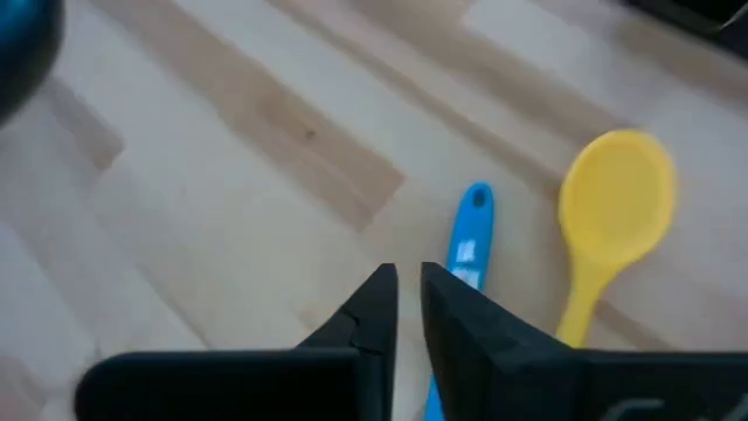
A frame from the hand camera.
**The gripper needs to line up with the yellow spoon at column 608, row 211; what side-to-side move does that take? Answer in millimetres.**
Right by 92 millimeters

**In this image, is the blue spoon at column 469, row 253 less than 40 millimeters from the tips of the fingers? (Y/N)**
N

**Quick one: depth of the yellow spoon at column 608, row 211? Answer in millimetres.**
166 millimeters

